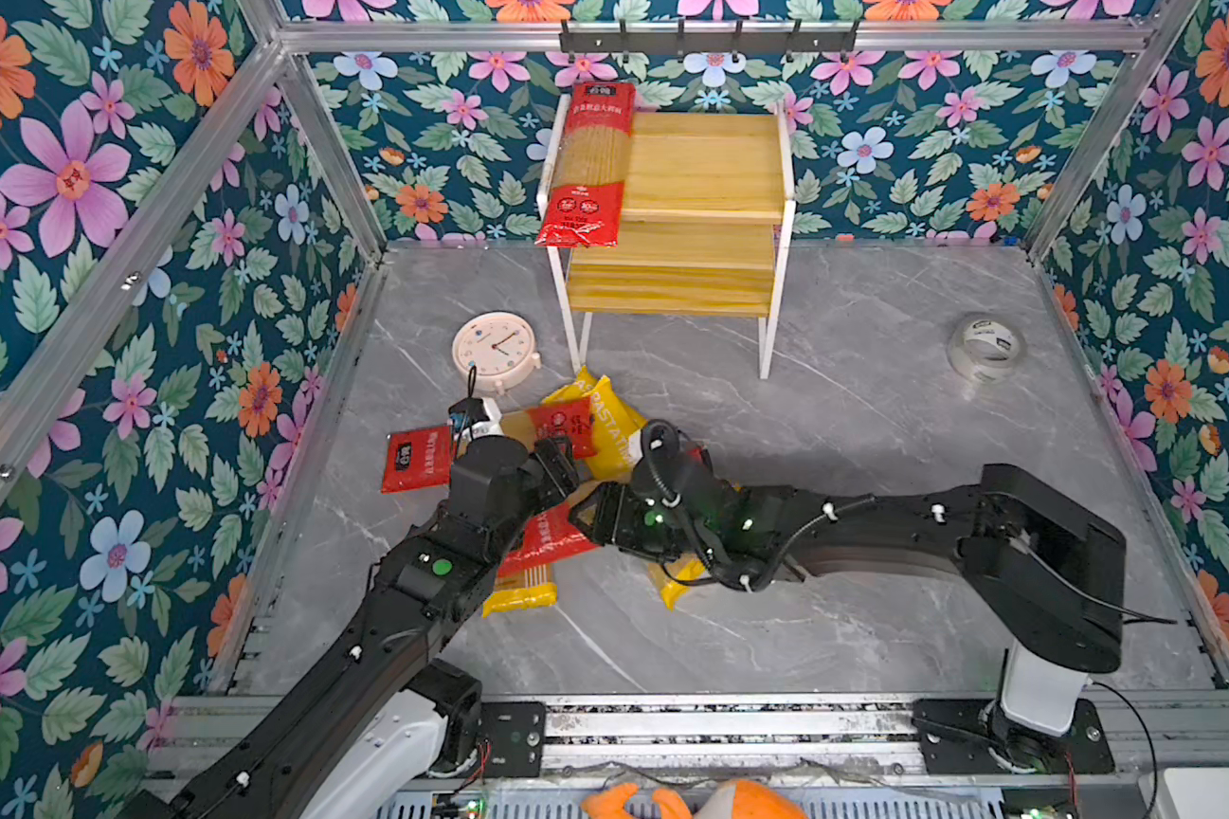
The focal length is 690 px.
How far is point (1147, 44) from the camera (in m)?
0.940
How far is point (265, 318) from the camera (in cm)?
97.6
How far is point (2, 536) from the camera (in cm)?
60.3
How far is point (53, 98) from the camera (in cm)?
63.6
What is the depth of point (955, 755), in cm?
74.3
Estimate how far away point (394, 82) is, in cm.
102.2
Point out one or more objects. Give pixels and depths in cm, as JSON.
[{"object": "white box corner", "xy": [1178, 814], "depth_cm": 67.1}, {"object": "black hook rail", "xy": [623, 42], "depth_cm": 93.6}, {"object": "orange plush toy", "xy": [736, 810], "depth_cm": 64.3}]
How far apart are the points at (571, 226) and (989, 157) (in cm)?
75.0
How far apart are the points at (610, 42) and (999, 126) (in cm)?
61.9
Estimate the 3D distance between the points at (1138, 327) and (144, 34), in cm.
132.1
